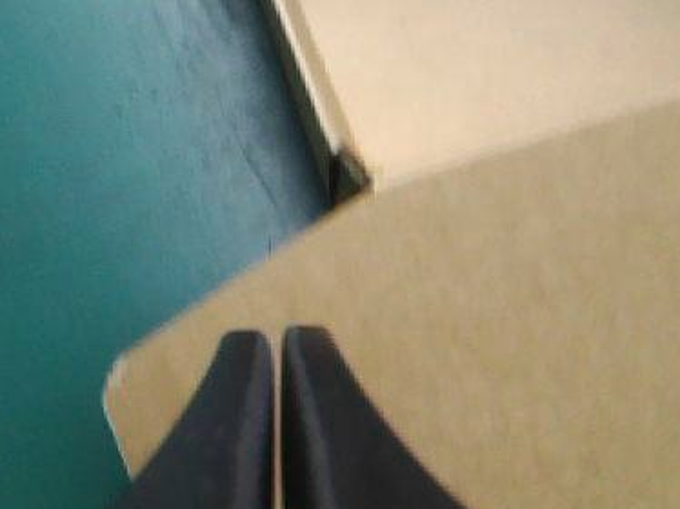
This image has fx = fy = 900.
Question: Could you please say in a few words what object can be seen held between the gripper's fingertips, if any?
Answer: Nothing visible

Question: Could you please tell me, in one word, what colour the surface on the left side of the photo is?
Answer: Teal

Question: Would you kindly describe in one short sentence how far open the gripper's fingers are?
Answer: The gripper's fingers are nearly closed, with only a narrow gap between them.

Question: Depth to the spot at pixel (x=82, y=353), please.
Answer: 35.6 centimetres

